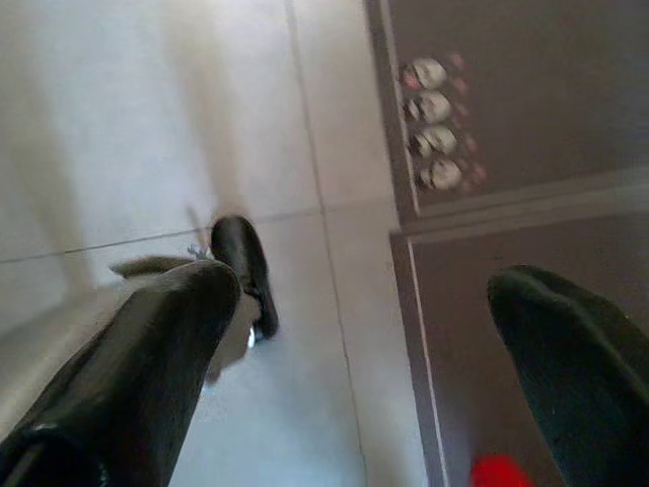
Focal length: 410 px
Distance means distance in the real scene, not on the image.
**Question:** What distance is there between the point at column 451, row 188 and the point at column 337, row 447? A rough figure will do.
**Answer:** Just about 43 cm.

**Question:** What's the camera depth reading for the point at column 275, row 24? A rough figure will do.
**Answer:** Looks like 58 cm.

**Question:** How far off is the point at column 337, row 447 from whoever took this picture? A rough figure will do.
**Answer:** 64 cm or so.

**Question:** From where this photo was taken, how far away is the point at column 451, row 188? A rough figure will do.
**Answer:** Around 57 cm.

**Question:** Distance of the point at column 431, row 467 from the lens? A rough figure will do.
**Answer:** 61 cm from the camera.

**Question:** If you measured straight from the point at column 275, row 24 to the point at column 431, row 467 with a ruler, what would you get? A rough figure will do.
**Answer:** Best guess: 68 cm.

**Question:** Distance of the point at column 120, row 95 from the lens? A rough figure will do.
**Answer:** The camera is 59 cm from the point at column 120, row 95.

